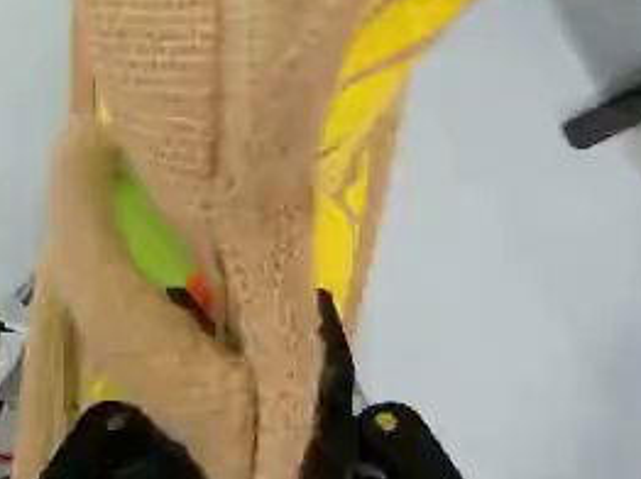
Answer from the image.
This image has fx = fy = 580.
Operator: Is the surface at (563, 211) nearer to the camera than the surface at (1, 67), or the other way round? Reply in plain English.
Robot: the surface at (1, 67)
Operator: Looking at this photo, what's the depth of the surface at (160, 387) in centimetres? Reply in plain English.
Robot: Approximately 11 centimetres.
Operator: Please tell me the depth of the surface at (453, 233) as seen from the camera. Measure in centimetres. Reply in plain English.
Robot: Around 134 centimetres.
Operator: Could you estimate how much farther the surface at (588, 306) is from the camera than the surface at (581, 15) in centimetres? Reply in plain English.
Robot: It's 21 centimetres farther away.
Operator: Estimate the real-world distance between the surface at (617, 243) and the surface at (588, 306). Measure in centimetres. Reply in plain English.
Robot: They're about 16 centimetres apart.
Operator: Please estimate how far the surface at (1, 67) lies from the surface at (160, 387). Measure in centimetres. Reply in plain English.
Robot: About 123 centimetres apart.
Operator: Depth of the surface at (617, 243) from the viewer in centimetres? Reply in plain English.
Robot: 141 centimetres or so.
